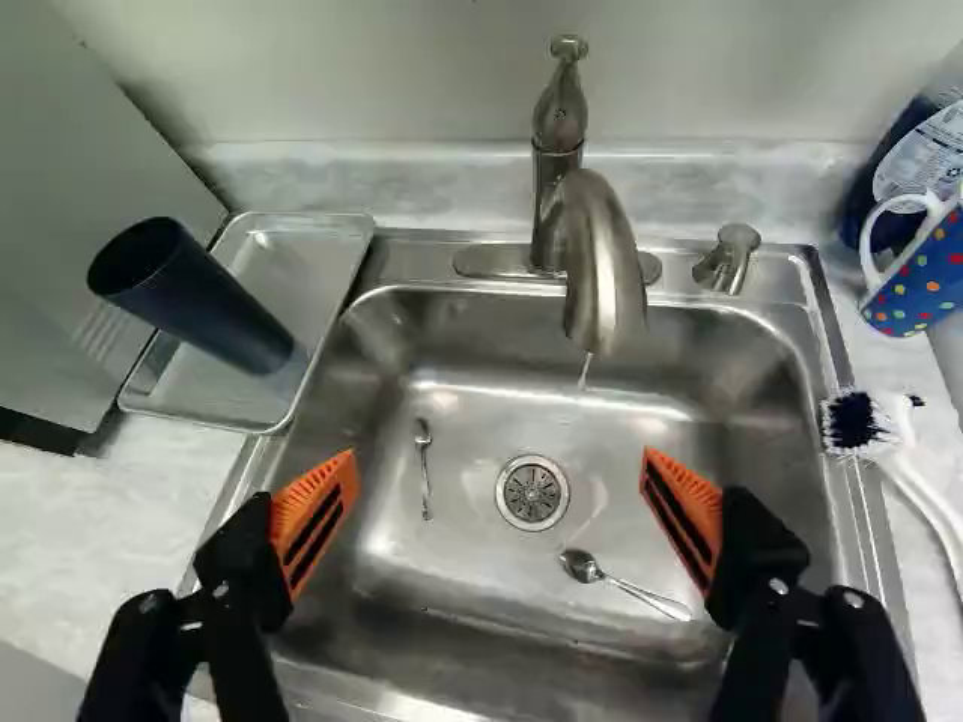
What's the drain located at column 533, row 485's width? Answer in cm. 11.3 cm
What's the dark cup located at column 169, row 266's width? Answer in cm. 8.0 cm
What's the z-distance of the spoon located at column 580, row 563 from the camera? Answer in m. 0.494 m
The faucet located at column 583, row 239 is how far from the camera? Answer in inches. 8.6 in
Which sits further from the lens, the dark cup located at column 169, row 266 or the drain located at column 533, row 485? the drain
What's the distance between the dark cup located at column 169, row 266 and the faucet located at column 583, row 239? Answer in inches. 12.9 in
